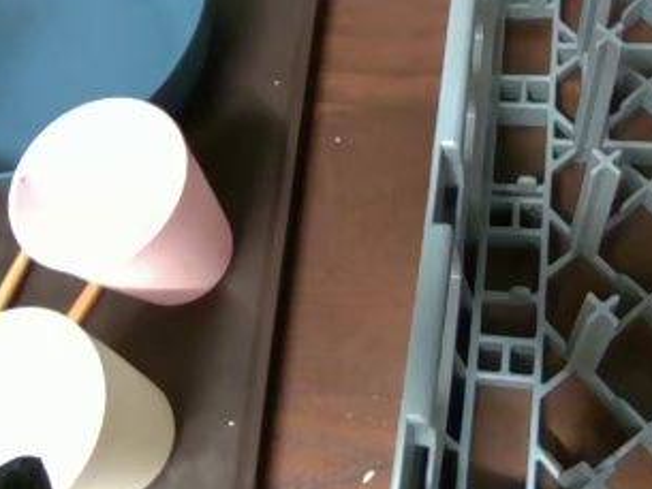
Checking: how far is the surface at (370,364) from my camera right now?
32cm
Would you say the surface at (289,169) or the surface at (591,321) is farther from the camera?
the surface at (289,169)
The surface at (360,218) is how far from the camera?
35cm
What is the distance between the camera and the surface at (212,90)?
40cm
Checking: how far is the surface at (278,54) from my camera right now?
39cm
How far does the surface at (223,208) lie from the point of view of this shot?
37cm
